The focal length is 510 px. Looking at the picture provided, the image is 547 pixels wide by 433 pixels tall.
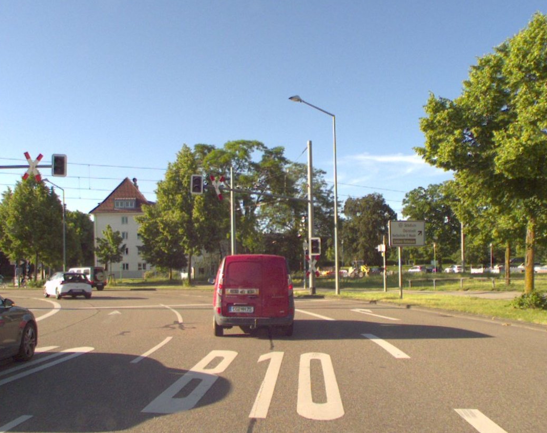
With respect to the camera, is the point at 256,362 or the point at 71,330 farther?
the point at 71,330

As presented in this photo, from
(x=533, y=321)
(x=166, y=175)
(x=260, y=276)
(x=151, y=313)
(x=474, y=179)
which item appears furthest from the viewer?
(x=166, y=175)

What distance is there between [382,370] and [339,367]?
669mm

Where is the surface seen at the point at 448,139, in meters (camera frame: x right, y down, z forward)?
(5.49, -2.37, 17.07)

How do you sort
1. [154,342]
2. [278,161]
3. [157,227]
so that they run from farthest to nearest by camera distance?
1. [278,161]
2. [157,227]
3. [154,342]

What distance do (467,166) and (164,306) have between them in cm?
1198

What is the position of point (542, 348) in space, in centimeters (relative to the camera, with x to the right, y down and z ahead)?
(474, 234, 928)

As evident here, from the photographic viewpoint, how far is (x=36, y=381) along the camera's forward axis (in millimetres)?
6272

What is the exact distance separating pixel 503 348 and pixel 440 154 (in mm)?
8646

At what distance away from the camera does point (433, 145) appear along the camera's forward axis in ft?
55.9

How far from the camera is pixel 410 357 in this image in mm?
8349

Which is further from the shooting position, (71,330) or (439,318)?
(439,318)

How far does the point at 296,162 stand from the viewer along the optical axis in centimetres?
5972

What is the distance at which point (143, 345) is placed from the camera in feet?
30.6

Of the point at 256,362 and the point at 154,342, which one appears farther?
the point at 154,342

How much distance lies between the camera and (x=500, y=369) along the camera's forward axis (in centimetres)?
732

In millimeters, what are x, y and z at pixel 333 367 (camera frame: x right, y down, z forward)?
(853, 2210, 7439)

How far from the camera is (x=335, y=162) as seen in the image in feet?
91.4

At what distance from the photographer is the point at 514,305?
17438 mm

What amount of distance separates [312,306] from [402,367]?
12072 millimetres

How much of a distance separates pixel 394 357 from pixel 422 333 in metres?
3.24

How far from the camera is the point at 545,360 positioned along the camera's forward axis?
8176 millimetres

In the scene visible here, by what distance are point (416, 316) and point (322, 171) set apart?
144 ft
